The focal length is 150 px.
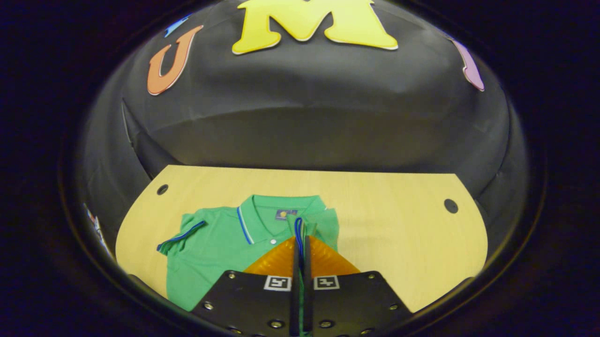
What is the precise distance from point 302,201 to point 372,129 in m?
0.234

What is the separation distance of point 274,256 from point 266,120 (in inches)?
11.78

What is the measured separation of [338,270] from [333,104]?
29.8 cm

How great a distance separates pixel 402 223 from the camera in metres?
0.230

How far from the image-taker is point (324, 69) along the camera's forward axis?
219mm

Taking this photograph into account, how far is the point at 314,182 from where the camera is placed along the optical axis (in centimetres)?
35.3

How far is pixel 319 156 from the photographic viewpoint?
1.196 ft

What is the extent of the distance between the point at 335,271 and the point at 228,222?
0.255m

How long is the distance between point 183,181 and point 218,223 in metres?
0.243

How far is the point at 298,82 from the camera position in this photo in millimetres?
243

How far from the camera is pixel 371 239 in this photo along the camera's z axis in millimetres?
215

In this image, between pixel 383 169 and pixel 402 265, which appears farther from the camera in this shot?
pixel 383 169

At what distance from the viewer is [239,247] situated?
21.9 centimetres

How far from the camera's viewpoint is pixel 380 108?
251mm

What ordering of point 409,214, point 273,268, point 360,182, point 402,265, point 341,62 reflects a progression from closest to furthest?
point 273,268 → point 402,265 → point 341,62 → point 409,214 → point 360,182

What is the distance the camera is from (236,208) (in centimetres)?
29.2

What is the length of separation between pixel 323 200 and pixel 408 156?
10.59 inches

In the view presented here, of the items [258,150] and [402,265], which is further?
[258,150]

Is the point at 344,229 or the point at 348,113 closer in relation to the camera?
the point at 344,229

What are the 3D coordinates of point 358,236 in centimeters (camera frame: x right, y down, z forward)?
(10.0, 12.4, 22.3)

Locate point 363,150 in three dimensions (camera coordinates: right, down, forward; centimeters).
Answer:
(15.0, -6.0, 33.6)

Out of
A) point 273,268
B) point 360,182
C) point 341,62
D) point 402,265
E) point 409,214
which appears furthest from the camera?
point 360,182

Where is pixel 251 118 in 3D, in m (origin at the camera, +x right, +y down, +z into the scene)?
(-0.112, -0.141, 0.308)
